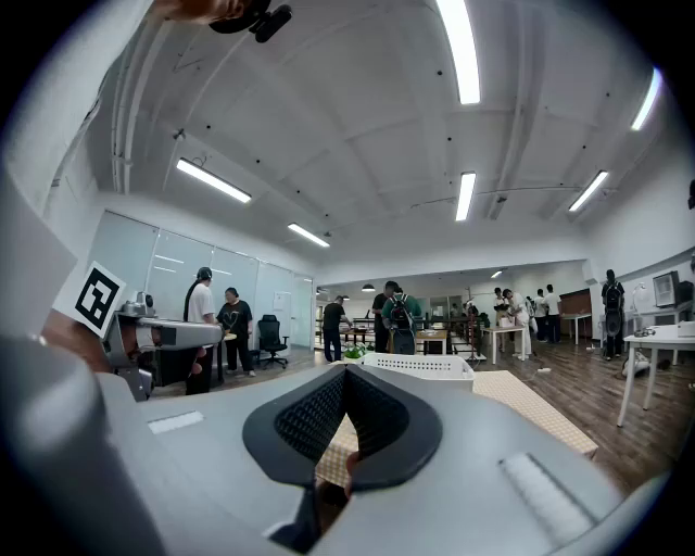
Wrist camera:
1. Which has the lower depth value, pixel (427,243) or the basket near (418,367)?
The basket near (418,367).
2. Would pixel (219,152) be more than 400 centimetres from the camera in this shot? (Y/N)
N.
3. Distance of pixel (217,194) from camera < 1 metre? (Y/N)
N.
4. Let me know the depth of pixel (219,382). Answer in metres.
About 1.807 metres.
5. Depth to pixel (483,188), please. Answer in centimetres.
About 239.4 centimetres.
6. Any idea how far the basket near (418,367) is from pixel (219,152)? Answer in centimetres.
About 363.0 centimetres.
